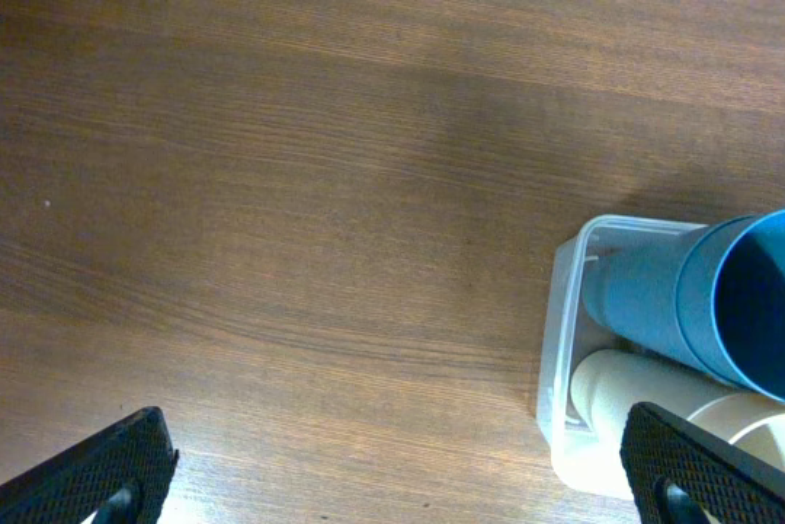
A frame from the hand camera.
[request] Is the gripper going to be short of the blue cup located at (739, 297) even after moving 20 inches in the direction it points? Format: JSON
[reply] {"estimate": false}
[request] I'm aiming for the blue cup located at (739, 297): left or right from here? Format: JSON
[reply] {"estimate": "right"}
